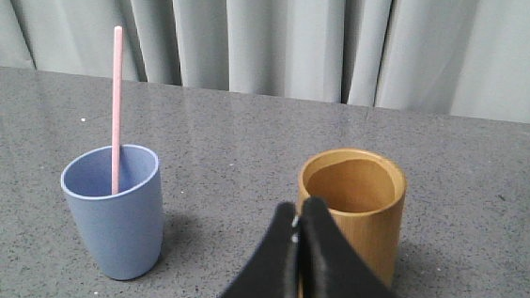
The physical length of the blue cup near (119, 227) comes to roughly 12cm.
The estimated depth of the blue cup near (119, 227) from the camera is 38cm.
